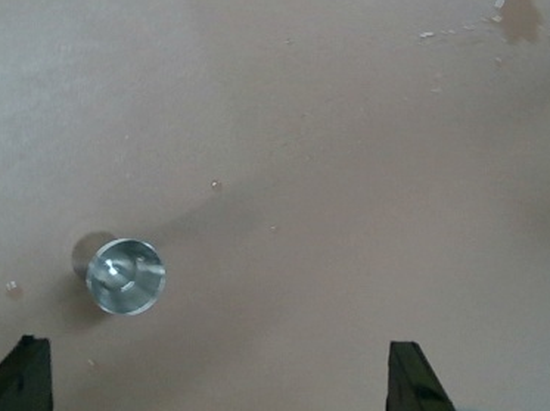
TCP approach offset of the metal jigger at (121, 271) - 0.195 meters
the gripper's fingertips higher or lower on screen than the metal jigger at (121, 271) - lower
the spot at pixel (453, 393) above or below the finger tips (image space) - below
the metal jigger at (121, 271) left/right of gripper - left
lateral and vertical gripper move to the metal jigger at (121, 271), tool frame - left 0.077 meters and down 0.042 meters
